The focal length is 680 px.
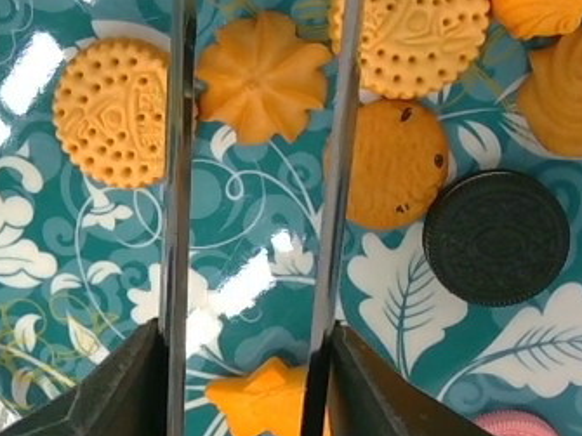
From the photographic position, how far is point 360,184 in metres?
0.227

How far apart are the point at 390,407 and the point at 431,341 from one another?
0.160 m

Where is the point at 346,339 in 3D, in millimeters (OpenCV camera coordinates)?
(11, 24, 131)

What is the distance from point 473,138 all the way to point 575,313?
0.076 metres

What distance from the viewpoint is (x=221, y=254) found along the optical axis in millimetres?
244

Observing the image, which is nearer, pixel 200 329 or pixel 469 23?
pixel 469 23

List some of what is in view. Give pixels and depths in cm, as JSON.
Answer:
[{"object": "orange flower-shaped cookie", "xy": [263, 77], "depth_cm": 21.4}]

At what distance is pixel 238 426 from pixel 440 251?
100mm

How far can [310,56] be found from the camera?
0.216 metres

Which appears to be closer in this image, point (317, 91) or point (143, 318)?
point (317, 91)

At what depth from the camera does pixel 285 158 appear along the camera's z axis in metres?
0.232

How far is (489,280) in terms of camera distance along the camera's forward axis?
0.752 ft

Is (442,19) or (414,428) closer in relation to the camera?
(414,428)

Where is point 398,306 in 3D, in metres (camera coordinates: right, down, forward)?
(0.039, 0.032, 0.247)

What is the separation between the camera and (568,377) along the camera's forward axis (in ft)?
0.834

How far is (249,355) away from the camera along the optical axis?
0.836 feet

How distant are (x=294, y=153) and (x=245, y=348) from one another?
7.6 cm

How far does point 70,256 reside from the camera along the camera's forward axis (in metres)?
0.246
